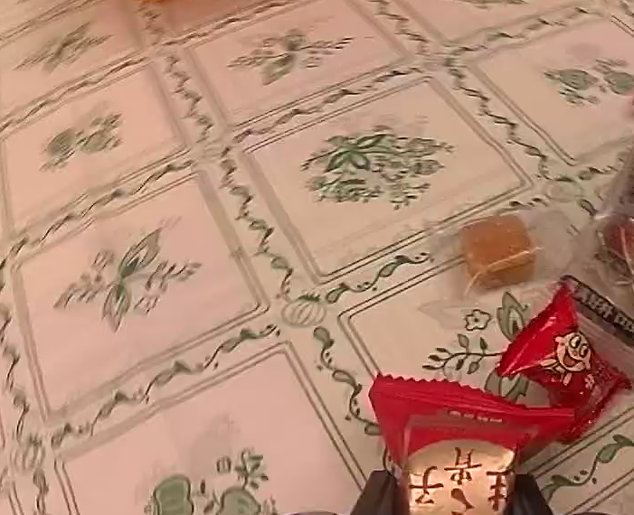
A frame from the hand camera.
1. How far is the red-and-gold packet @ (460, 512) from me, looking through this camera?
5.0 inches
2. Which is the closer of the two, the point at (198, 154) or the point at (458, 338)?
the point at (458, 338)
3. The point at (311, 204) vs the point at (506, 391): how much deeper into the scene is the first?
2.2 inches
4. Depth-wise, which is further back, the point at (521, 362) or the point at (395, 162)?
the point at (395, 162)
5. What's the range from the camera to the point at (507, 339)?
7.7 inches
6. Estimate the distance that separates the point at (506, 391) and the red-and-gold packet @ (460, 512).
2.6 inches
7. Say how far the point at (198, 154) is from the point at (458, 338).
5.2 inches
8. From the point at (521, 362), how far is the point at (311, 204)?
4.1 inches
